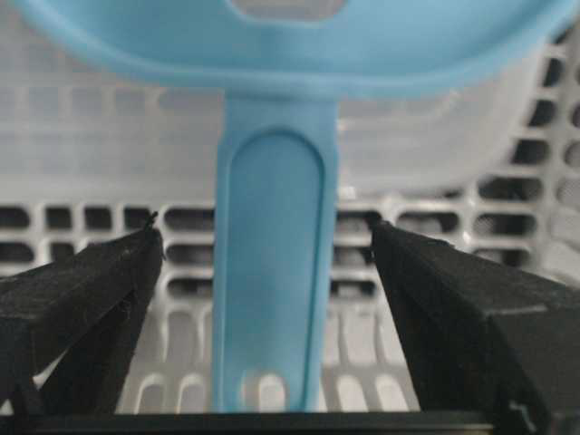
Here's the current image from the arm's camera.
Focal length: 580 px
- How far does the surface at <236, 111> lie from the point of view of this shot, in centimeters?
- 11.5 centimeters.
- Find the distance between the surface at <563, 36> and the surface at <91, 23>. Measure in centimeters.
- 15.7 centimeters
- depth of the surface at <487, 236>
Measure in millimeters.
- About 217 millimeters from the camera.
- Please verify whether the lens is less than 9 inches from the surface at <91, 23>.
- yep
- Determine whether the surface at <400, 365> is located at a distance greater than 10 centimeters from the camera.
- yep
